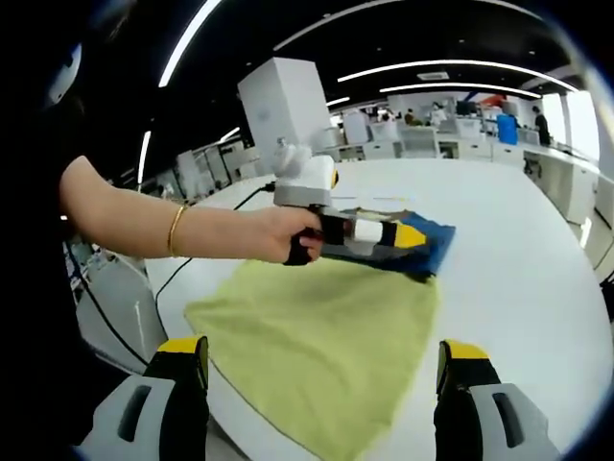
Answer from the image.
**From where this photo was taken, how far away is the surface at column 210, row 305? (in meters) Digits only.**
0.308

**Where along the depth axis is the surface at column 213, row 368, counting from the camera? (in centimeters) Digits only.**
20.0

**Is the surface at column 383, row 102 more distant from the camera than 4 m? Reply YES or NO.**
YES.

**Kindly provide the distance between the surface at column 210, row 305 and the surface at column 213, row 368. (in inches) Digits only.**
5.1

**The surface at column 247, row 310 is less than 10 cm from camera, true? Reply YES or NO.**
NO.

